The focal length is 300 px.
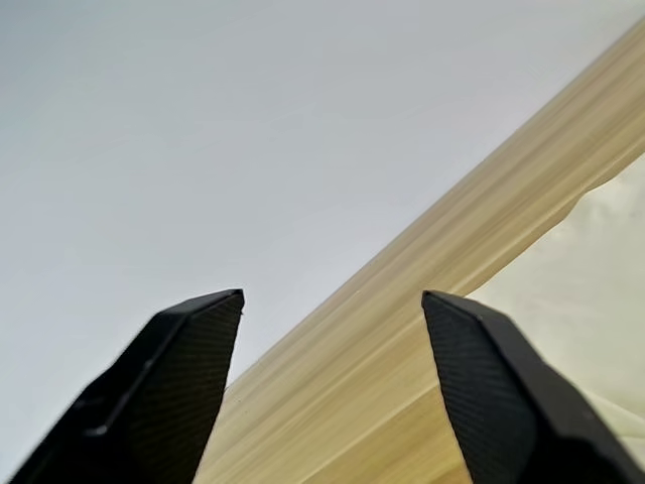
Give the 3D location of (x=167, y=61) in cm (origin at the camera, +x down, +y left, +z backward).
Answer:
(-35.7, 28.5, -54.3)

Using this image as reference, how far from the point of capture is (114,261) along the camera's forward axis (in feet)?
2.084

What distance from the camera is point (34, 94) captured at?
0.575m

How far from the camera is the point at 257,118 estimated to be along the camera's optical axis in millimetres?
556

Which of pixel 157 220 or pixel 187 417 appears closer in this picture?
pixel 187 417

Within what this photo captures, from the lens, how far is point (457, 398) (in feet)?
0.256

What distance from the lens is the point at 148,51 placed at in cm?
54.3

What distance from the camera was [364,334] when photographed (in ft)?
1.384

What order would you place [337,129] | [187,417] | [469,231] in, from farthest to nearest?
1. [337,129]
2. [469,231]
3. [187,417]

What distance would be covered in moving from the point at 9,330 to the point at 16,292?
3.84 inches

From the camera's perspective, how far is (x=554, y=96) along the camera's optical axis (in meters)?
0.534

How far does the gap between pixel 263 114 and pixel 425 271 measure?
15.73 inches

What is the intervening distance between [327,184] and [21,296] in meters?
0.705

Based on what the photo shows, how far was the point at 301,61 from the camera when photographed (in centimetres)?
53.0

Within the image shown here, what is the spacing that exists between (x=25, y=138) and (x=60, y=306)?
34.6 centimetres

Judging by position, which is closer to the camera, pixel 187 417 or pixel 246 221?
pixel 187 417

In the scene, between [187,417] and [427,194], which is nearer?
[187,417]

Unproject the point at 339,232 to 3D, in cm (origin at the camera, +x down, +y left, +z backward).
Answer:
(-5.9, -2.2, -61.5)

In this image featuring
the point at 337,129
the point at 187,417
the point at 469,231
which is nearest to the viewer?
the point at 187,417

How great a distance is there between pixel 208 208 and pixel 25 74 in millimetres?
432

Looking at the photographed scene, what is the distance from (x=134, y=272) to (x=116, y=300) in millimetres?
82

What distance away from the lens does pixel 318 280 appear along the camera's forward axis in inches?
25.42

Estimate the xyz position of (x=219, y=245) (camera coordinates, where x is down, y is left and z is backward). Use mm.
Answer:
(-33, 224, -626)
